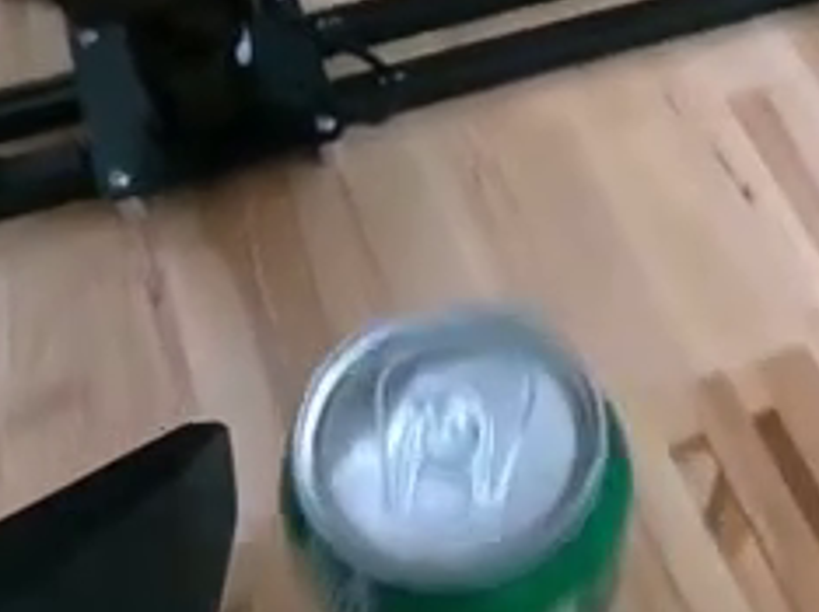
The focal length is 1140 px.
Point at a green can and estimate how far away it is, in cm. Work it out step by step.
Position in the image: (460, 480)
Opposite edges: (296, 542), (632, 494)
Apparent size = √((632 - 296)² + (542 - 494)²) = 339 px
Physical size ≈ 5.8 cm
Distance from the camera = focal length × physical size / apparent size = 1140 × 5.8 / 339 = 19.5 cm
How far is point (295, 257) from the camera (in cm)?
56.5
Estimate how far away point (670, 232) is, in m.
0.58
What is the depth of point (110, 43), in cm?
61.2
